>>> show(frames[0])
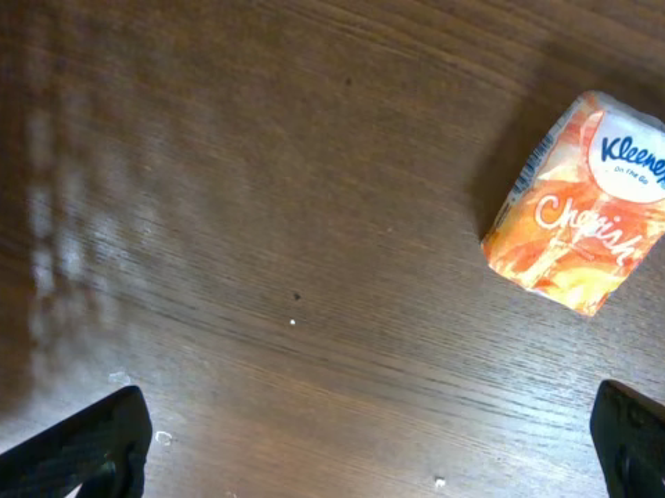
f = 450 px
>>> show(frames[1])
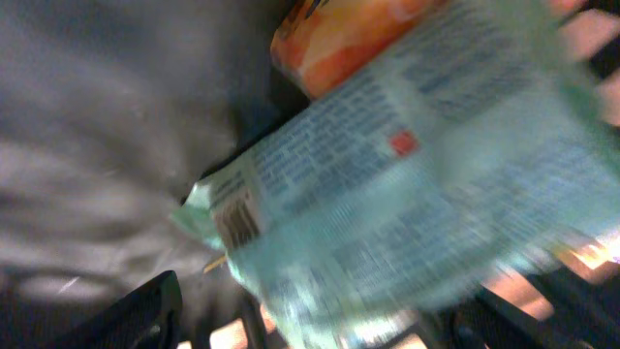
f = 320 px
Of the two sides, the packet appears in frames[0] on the right.
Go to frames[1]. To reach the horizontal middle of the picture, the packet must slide left.
